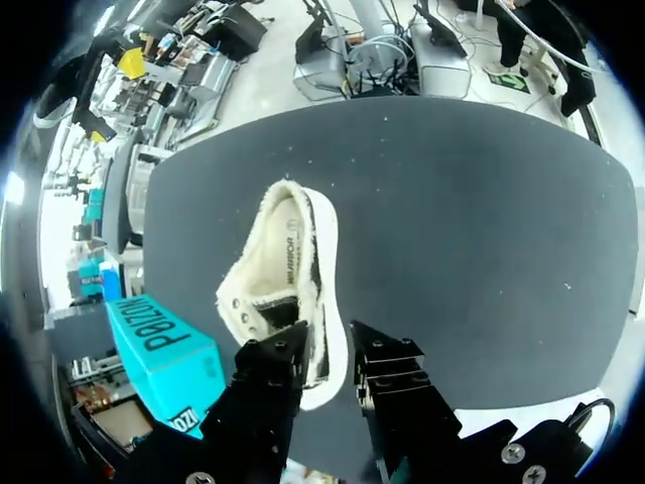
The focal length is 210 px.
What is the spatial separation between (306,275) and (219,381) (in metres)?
0.353

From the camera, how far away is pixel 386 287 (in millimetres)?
215

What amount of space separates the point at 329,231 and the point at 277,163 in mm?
129

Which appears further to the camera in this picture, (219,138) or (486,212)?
(219,138)

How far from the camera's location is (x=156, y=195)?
0.433 meters

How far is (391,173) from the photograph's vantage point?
20.8cm

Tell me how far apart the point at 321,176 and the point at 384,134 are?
88 mm

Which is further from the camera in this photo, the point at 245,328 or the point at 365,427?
the point at 365,427

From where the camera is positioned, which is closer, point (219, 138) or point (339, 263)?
point (339, 263)

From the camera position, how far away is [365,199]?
0.220 meters

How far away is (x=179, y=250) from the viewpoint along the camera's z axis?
0.366 m

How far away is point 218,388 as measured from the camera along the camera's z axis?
314 millimetres

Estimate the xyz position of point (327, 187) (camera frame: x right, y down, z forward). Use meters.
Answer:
(-0.001, -0.070, 0.236)

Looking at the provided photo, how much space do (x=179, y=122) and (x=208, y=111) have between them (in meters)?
0.608

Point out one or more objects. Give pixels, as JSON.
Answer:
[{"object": "shoe", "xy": [283, 273]}]

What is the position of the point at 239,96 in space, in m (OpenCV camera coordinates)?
(-0.720, -1.232, 1.291)

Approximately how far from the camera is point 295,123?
9.91 inches

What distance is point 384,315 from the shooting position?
0.216 metres
